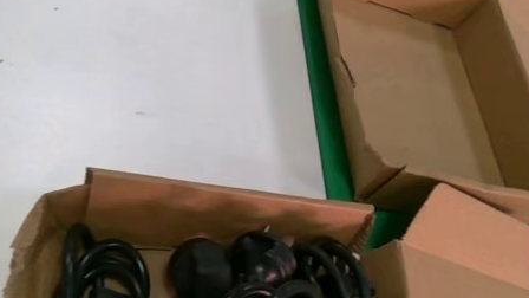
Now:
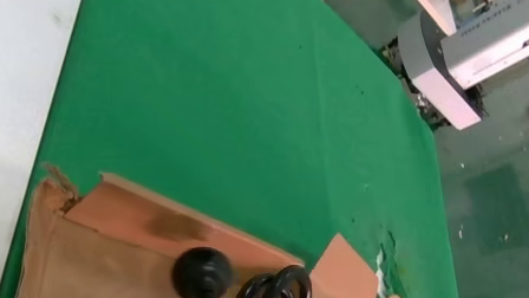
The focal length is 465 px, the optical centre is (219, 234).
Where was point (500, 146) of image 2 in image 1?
out of view
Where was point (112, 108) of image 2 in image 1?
out of view
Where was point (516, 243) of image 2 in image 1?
out of view
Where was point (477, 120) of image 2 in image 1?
out of view
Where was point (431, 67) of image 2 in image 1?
out of view
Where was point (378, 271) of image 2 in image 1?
out of view
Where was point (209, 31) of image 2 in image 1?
out of view
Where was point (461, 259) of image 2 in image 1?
out of view
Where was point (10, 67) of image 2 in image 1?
out of view
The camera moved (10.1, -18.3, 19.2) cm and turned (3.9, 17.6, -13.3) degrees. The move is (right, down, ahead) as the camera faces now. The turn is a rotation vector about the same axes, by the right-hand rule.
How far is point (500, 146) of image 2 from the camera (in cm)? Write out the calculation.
Same point in image 1: out of view, so can't triangulate
Estimated depth: about 425.0 cm
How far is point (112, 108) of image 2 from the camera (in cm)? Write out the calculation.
Same point in image 1: out of view, so can't triangulate
Estimated depth: about 34.4 cm
